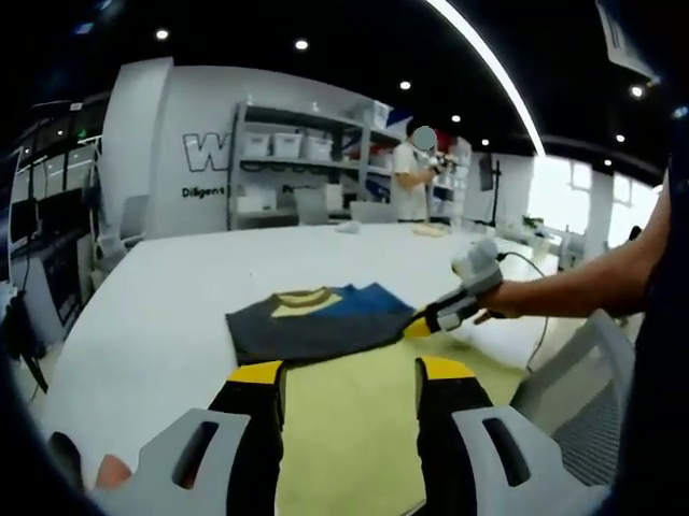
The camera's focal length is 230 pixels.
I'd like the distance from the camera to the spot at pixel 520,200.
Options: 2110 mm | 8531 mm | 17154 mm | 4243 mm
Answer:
4243 mm
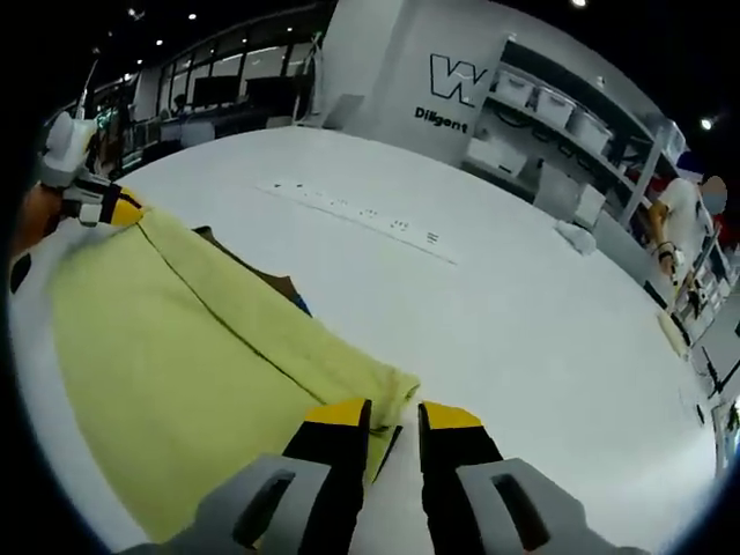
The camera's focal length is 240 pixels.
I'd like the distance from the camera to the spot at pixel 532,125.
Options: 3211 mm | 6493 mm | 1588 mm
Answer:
1588 mm
